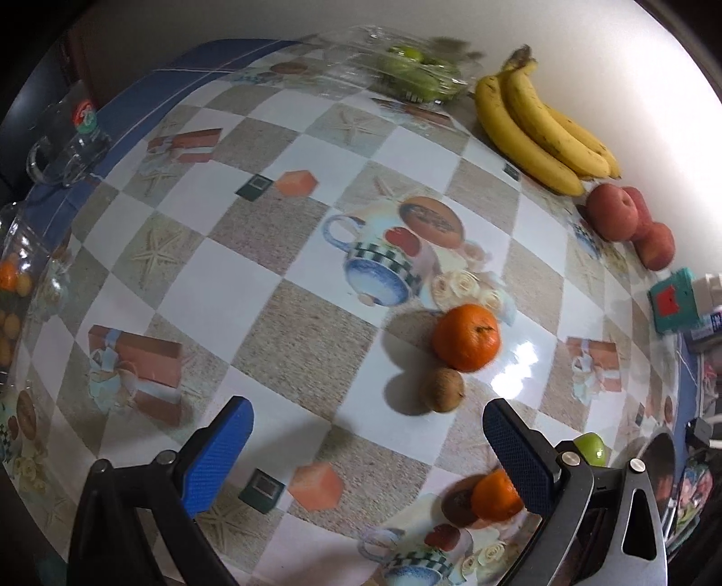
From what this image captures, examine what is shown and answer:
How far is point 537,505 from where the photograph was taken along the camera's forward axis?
5.8 centimetres

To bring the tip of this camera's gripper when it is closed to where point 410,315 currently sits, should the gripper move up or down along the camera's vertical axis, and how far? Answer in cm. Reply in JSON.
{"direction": "up", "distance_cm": 3.6}

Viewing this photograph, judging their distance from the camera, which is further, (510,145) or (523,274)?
(510,145)

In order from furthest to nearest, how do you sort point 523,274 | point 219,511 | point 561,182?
1. point 561,182
2. point 523,274
3. point 219,511

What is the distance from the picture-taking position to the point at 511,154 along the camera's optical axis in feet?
0.744

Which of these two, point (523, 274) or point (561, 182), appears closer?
point (523, 274)

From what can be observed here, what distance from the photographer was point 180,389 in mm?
134

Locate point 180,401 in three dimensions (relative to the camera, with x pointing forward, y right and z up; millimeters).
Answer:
(132, -109, -50)

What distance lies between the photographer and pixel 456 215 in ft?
0.650

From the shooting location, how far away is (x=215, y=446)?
74 mm

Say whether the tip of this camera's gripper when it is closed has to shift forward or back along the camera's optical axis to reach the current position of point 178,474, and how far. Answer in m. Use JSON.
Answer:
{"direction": "back", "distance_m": 0.076}

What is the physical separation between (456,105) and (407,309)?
0.289 metres

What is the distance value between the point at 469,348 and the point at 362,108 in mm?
247

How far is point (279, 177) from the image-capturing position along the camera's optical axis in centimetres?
18.4

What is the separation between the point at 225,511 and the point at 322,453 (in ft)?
0.239

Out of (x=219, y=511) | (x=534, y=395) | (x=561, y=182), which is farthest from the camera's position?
(x=561, y=182)

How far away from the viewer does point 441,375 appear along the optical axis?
14.1 centimetres

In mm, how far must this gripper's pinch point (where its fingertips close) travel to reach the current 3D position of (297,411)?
43

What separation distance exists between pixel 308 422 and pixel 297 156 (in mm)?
195

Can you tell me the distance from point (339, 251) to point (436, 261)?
66mm

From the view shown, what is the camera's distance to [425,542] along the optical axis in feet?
0.425

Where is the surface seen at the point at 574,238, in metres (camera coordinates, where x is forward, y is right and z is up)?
(0.220, 0.217, 0.082)

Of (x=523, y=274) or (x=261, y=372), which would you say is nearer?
(x=261, y=372)

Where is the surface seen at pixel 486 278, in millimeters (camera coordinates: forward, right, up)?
(187, 88, 28)

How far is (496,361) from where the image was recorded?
0.171m

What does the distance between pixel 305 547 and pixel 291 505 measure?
31 mm

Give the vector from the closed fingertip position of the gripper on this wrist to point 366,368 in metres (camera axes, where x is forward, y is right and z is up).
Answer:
(0.026, 0.001, 0.006)
